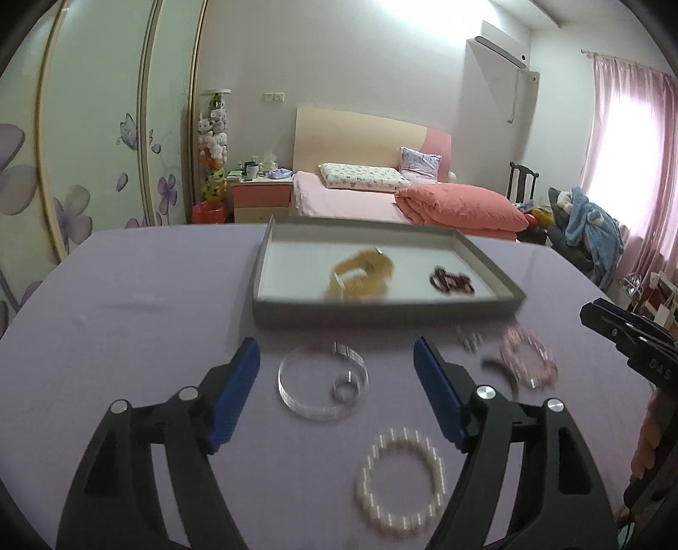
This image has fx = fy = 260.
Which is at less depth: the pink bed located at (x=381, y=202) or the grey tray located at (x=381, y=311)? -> The grey tray, it seems.
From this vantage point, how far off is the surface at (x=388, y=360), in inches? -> It's 8.6 inches away.
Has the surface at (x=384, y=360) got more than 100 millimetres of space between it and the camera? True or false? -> true
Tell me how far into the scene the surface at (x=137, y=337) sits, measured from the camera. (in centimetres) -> Estimated at 19.3 centimetres.
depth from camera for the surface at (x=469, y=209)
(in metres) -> The camera is 1.197 metres from the surface at (x=469, y=209).
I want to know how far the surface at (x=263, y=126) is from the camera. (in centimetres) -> Roughly 183.8 centimetres.
